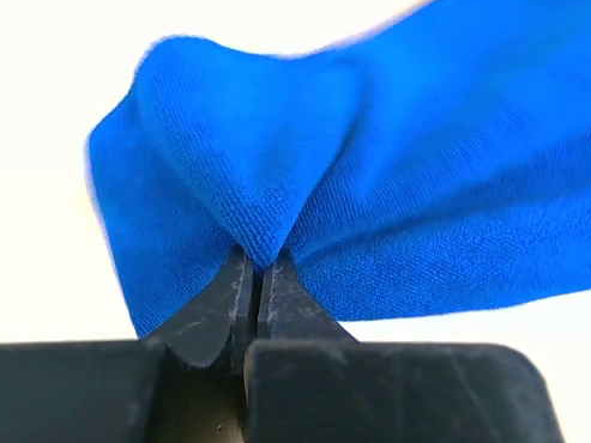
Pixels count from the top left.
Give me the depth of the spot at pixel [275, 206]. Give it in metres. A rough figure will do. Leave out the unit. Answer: 0.13
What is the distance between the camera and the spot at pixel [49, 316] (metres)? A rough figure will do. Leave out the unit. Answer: 0.21
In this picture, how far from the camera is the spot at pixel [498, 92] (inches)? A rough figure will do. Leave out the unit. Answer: 7
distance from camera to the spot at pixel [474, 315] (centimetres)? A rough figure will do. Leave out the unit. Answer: 27
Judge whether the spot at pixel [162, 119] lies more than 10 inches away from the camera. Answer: no
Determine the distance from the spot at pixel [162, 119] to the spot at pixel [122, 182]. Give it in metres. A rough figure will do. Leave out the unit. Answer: 0.03
